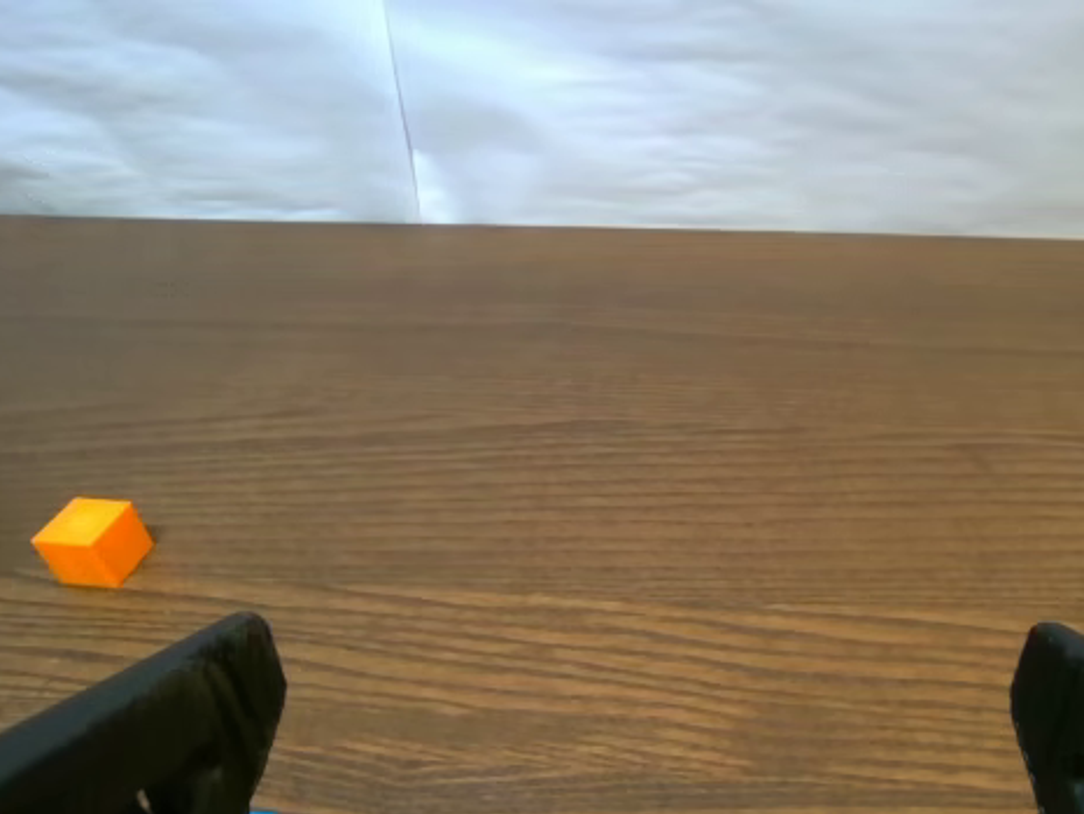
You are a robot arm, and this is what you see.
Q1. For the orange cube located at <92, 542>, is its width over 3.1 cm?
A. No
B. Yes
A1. B.

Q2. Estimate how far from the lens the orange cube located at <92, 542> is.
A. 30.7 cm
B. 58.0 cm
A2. A.

